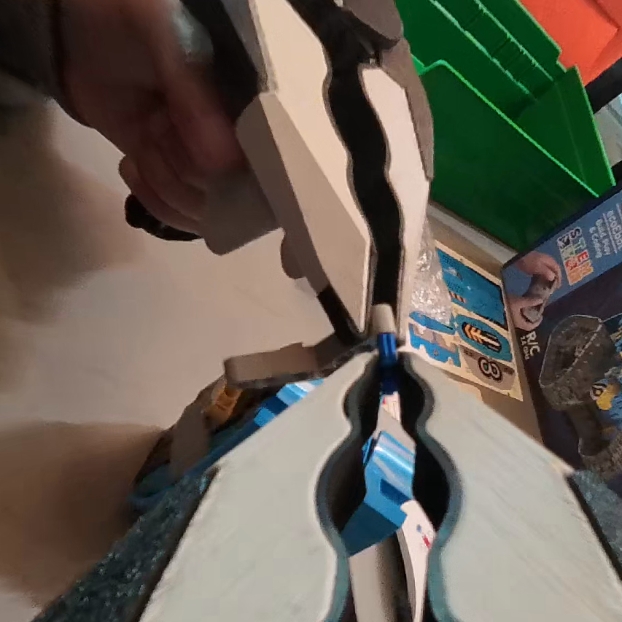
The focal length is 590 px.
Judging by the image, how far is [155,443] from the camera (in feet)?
0.901

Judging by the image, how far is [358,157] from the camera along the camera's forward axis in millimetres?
194

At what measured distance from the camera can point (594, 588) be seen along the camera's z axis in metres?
0.065

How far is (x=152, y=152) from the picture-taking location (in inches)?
9.51

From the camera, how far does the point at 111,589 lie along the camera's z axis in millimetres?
74

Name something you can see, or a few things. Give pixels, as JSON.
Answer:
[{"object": "small blue pin", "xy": [386, 352]}]

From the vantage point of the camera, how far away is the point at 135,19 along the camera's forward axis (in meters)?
0.224

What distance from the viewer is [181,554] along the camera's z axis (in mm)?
78

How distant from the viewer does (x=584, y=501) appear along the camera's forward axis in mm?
80
